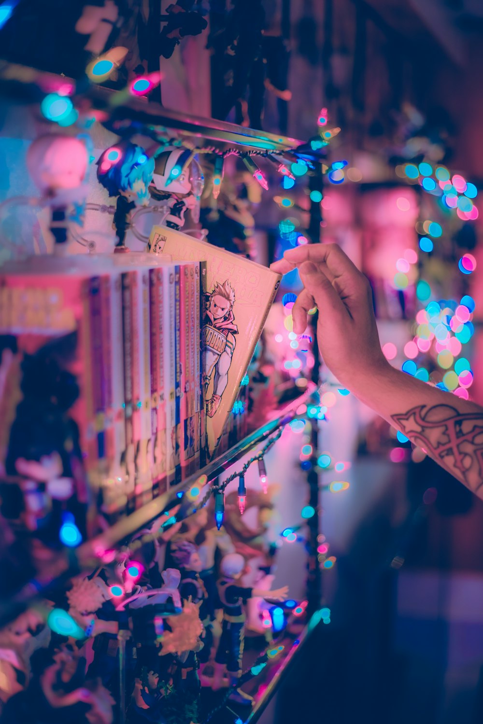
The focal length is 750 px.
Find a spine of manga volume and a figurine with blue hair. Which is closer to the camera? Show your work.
Spine of manga volume: at (117, 397), depth ≈ 50.8 cm
Figurine with blue hair: at (124, 183), depth ≈ 67.7 cm
Comparison: 50.8 < 67.7
Closer: spine of manga volume
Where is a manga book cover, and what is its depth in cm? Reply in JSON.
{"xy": [223, 320], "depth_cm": 65.1}
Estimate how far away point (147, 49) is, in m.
0.724
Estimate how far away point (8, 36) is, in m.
0.568
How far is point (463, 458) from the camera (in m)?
0.716
